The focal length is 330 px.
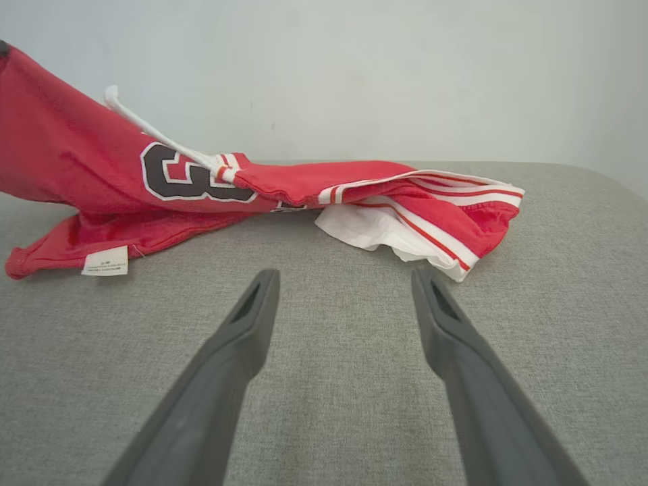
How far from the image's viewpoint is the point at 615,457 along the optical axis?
13.1 cm

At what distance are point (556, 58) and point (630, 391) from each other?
57.4 centimetres

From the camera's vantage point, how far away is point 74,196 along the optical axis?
0.876ft

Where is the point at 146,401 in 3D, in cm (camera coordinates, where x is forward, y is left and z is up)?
(17.6, 9.4, -8.3)

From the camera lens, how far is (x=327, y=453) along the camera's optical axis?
0.146 m

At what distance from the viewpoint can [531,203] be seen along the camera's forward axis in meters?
0.322

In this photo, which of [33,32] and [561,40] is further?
[33,32]

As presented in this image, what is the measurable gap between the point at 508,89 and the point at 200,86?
527mm

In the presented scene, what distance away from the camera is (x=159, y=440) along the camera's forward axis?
58 mm

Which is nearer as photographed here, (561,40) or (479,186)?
(479,186)

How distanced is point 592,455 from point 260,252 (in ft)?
0.780

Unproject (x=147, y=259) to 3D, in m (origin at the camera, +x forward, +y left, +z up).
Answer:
(0.268, 0.135, -0.013)

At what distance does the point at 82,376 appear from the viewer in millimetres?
191

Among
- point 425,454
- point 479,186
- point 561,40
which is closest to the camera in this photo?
point 425,454

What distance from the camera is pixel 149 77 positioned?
1.990 ft

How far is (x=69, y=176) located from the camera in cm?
26.4

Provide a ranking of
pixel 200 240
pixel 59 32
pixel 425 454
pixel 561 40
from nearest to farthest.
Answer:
pixel 425 454 < pixel 200 240 < pixel 561 40 < pixel 59 32

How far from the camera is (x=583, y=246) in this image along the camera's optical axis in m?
0.256

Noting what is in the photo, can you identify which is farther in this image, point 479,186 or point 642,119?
point 642,119

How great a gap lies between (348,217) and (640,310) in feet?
0.721

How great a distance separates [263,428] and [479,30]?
2.045 ft

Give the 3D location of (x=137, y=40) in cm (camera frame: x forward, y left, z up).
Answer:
(57.9, 30.1, 32.8)

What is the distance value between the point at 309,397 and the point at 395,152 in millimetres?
540
